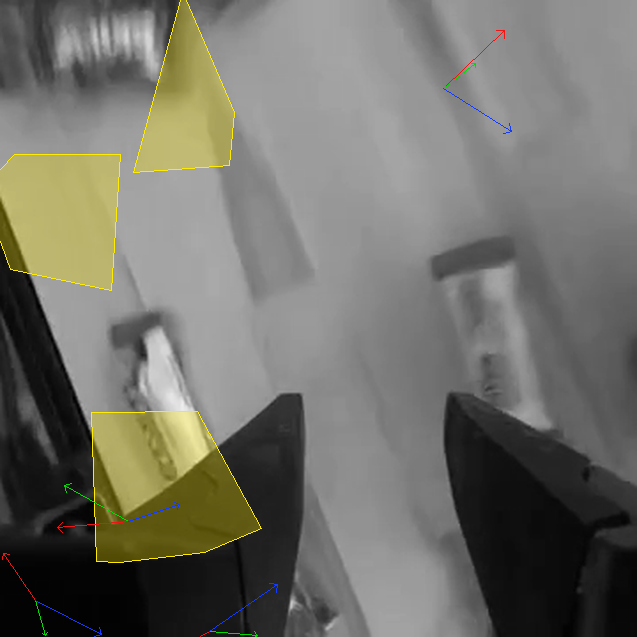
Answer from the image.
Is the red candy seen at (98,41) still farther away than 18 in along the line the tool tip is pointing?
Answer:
No.
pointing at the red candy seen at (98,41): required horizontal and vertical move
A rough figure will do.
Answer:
Left: 5 in, then up: 3 in.
